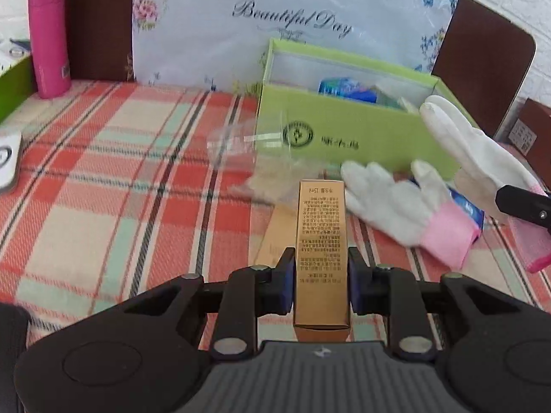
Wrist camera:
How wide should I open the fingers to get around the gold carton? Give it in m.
0.023
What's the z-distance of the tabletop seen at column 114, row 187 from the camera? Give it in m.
0.266
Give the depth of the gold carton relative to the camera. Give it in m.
0.142
